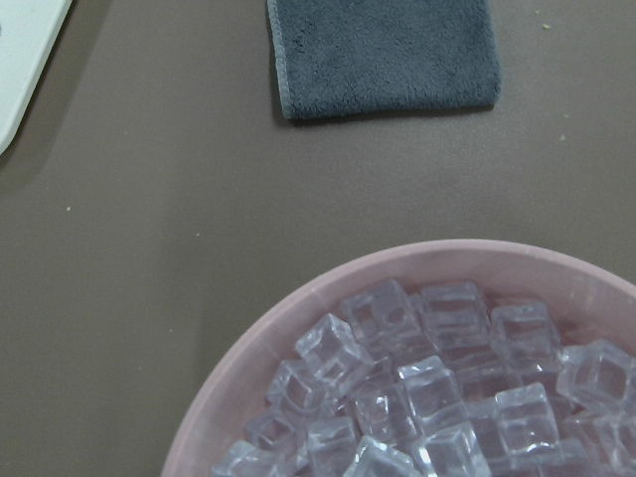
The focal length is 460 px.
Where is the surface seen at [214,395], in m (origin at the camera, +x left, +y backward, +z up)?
(0.034, -0.148, -0.051)

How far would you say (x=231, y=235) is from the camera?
254 mm

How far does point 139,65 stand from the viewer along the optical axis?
0.272 metres

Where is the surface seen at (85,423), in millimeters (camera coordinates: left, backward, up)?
(122, -240, -98)

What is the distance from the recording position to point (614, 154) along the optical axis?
256 millimetres

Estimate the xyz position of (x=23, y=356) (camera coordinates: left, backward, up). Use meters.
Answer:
(0.159, -0.247, -0.064)

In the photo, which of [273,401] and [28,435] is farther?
[28,435]

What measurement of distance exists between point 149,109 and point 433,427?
224 millimetres

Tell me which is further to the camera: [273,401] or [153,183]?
[153,183]

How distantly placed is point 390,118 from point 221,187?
0.104 metres

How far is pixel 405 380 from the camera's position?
0.178 m

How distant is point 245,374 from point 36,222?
0.175m

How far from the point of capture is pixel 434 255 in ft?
0.513

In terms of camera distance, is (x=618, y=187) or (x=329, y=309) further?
(x=618, y=187)

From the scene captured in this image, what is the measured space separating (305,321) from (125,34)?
0.715 feet

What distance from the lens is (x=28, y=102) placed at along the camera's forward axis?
270 millimetres

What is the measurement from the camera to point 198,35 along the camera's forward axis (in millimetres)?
274

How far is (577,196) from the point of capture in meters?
0.253

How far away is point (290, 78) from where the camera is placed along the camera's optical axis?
25.2 centimetres

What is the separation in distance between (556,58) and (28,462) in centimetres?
36.5

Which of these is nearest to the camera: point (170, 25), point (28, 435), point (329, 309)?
point (329, 309)

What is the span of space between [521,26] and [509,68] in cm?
2.8

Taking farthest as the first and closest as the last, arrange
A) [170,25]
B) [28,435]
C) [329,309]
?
[170,25] → [28,435] → [329,309]
